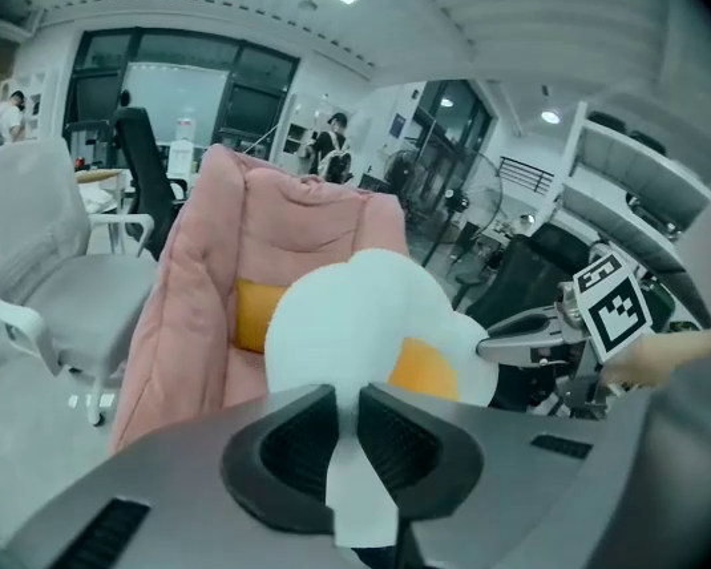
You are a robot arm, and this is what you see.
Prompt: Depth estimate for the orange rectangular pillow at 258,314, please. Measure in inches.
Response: Estimated at 16.9 inches.

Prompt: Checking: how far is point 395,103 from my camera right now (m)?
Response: Approximately 2.992 metres.

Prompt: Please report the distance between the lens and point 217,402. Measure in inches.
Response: Close to 10.5 inches.

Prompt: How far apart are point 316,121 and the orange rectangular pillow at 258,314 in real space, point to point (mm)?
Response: Close to 3125 millimetres.

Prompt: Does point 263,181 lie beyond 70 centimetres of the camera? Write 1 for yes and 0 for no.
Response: 0

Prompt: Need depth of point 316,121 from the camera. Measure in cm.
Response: Depth: 239.2 centimetres.

